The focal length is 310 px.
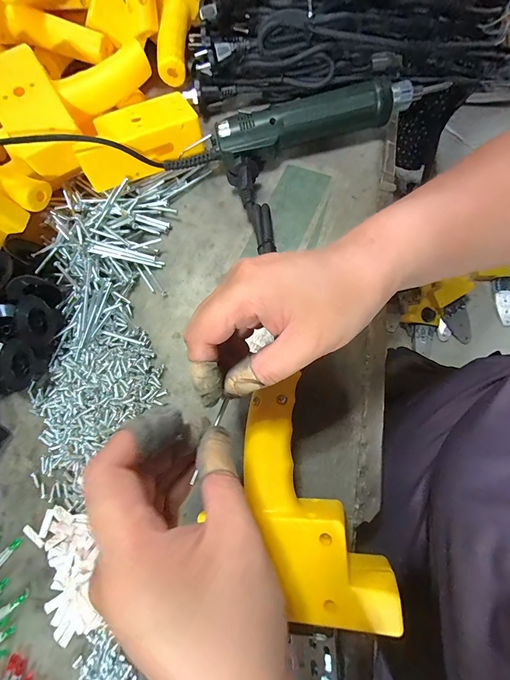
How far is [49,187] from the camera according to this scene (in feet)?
1.041

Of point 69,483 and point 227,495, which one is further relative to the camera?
point 69,483

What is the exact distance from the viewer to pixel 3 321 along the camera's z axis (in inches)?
11.84

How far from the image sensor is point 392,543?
0.876 feet

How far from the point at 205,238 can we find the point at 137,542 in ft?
0.929

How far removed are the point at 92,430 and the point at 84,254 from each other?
171mm

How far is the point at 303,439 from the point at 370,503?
69 millimetres

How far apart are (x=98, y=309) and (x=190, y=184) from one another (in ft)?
0.558

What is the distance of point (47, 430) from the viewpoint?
286mm

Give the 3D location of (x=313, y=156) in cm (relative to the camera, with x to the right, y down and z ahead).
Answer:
(6.5, -20.3, 34.4)

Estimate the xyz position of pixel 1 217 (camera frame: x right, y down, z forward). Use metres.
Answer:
(-0.240, -0.116, 0.294)

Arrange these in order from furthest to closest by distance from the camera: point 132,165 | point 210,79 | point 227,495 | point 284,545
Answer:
point 210,79, point 132,165, point 284,545, point 227,495

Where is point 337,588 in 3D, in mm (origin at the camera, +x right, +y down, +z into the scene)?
(50, 149, 186)

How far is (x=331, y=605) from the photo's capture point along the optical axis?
18.5 cm

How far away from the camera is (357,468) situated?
0.831 ft

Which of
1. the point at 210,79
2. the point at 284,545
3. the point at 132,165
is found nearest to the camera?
the point at 284,545

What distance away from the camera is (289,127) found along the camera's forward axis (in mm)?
322

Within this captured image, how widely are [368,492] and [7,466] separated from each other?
12.63 inches

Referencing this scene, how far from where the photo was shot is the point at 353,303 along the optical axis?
0.160 meters

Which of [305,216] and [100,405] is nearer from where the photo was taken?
[100,405]

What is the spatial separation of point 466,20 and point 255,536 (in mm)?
553

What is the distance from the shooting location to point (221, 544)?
5.10 inches
